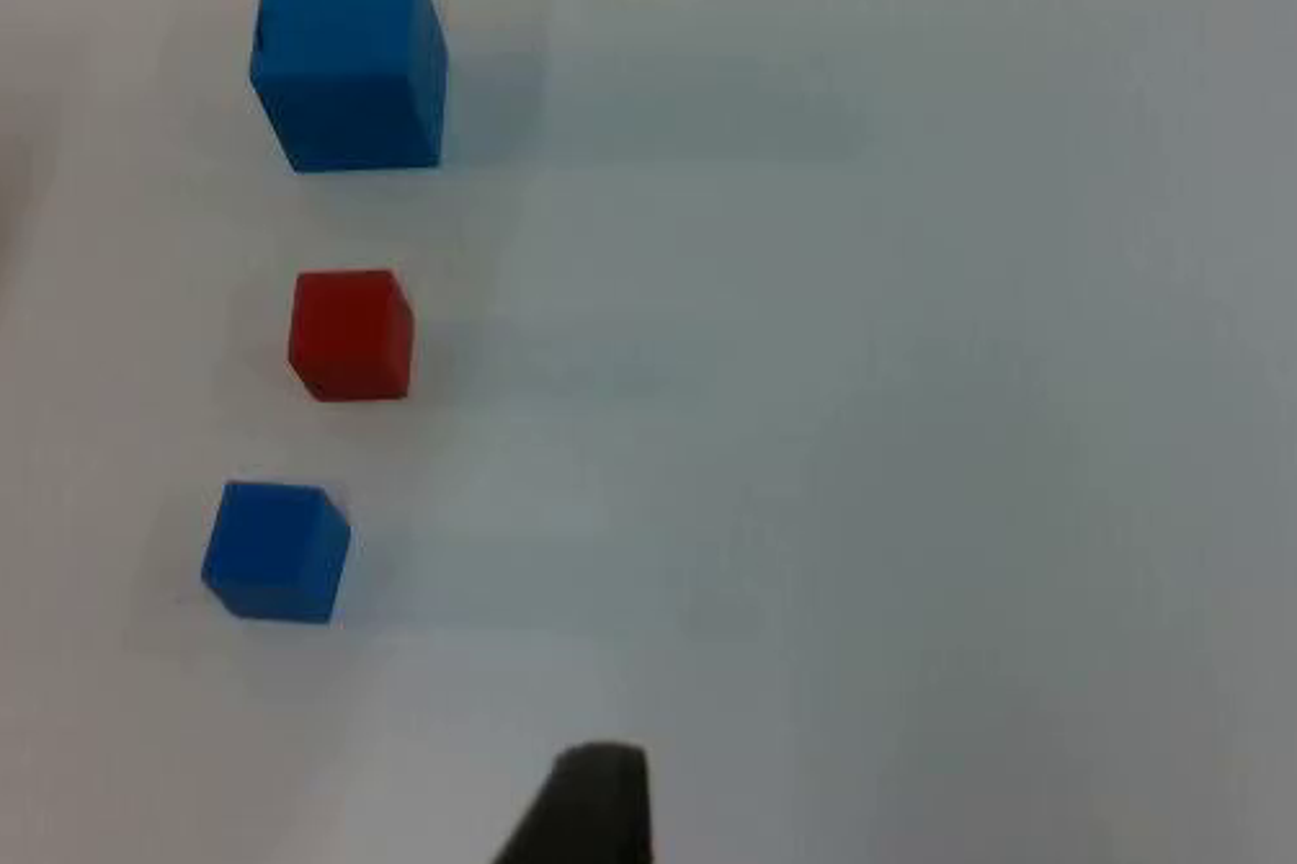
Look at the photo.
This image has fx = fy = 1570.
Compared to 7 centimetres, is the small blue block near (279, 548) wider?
no
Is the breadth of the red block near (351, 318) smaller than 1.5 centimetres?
no
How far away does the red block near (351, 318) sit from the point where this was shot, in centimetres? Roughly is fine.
47 centimetres
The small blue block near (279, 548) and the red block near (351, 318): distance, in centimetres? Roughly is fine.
7 centimetres
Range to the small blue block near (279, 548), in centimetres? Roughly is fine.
44 centimetres
